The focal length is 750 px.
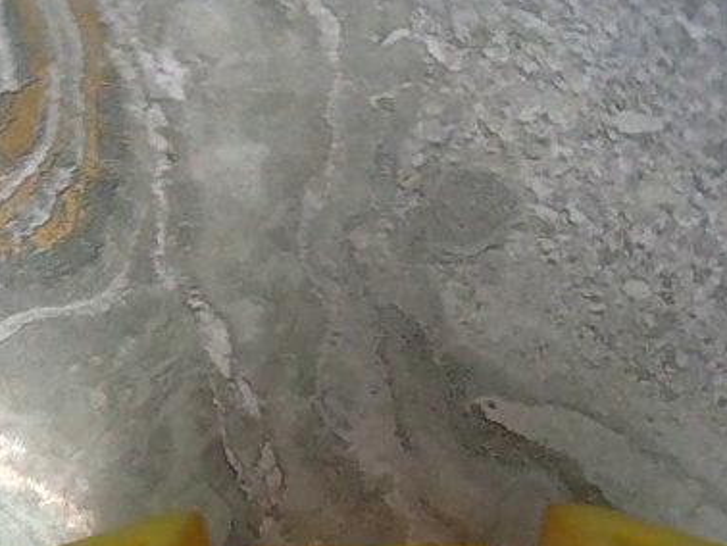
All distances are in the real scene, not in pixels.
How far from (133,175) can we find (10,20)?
2.4 cm

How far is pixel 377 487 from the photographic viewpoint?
0.317 feet

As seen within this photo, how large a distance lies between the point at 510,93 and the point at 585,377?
0.04m

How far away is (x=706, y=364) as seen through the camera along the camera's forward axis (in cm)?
9.4

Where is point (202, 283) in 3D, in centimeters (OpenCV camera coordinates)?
(-2.0, 0.1, 9.5)

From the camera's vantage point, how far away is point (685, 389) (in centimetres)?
9.4

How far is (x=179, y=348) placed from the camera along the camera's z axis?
9.5 cm

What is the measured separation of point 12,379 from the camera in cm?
9.6

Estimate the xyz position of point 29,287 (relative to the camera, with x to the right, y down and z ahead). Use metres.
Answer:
(-0.042, 0.002, 0.095)

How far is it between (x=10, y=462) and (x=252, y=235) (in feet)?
0.14

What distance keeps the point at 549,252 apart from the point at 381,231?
0.82 inches

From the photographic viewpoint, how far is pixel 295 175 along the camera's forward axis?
0.09 meters

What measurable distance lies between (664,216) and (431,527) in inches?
1.93

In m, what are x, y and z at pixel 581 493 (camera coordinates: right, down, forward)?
(0.028, 0.028, 0.096)

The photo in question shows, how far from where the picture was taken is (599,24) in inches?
3.54

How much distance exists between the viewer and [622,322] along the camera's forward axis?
0.307ft

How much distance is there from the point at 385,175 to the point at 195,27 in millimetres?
29

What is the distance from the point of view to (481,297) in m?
0.09
